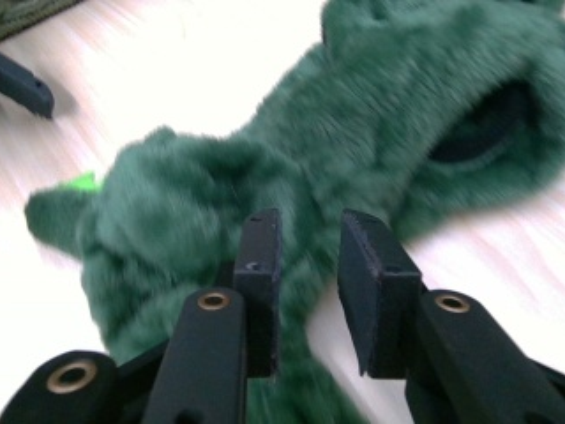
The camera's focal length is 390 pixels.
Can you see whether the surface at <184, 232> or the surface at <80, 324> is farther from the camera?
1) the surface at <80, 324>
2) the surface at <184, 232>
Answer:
1) the surface at <80, 324>
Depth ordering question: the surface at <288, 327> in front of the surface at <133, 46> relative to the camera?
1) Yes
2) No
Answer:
1) Yes
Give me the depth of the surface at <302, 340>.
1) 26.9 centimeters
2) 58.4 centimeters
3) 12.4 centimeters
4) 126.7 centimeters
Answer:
3) 12.4 centimeters
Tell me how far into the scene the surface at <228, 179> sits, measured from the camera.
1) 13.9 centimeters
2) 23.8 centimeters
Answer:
1) 13.9 centimeters
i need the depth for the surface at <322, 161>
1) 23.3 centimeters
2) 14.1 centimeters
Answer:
2) 14.1 centimeters
